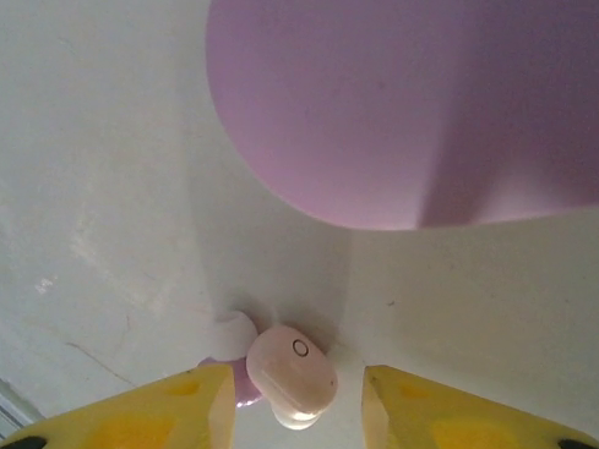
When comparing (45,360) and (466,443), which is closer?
(466,443)

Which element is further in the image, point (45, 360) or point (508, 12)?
point (45, 360)

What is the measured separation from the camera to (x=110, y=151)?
11.2 cm

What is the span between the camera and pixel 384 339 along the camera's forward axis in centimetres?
10.2

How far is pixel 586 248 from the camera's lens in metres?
0.07

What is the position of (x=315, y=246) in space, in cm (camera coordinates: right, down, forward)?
(0.3, 0.4, 9.8)

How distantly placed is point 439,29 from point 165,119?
6.8 cm

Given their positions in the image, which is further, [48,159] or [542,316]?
[48,159]

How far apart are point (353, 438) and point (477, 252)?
64 mm

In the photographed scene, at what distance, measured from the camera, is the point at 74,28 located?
0.10 meters

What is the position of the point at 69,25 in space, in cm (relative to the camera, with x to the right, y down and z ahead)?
(-4.9, -4.2, 10.0)

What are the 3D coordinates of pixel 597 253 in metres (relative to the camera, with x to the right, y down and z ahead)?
(0.046, 0.005, 0.075)

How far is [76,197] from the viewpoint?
126 millimetres

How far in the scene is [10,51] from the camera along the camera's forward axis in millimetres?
111

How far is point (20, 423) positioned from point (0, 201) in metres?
0.14

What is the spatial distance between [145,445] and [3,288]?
12.6cm

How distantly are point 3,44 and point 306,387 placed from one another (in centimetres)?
10.6

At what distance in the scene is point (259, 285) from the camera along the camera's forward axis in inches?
4.35

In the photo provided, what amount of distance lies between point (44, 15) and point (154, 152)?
0.124 feet

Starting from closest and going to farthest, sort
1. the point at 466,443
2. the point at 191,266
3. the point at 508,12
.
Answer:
1. the point at 508,12
2. the point at 466,443
3. the point at 191,266

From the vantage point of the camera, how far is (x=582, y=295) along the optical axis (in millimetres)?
79

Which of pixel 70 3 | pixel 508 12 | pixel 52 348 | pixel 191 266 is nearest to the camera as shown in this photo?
pixel 508 12

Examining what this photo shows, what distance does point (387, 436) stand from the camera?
7.4 centimetres
